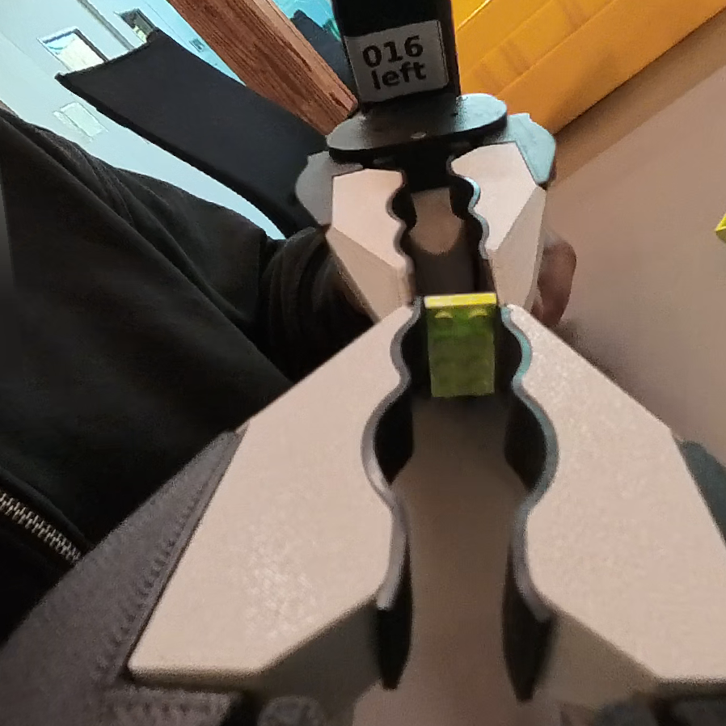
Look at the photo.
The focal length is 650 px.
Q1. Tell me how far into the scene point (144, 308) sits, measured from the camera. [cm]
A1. 32 cm

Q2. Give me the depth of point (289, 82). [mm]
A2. 1855 mm

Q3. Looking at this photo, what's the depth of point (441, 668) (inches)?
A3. 8 in

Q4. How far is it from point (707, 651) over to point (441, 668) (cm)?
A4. 17 cm

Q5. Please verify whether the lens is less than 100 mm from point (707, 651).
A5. yes

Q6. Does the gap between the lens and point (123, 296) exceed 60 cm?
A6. no

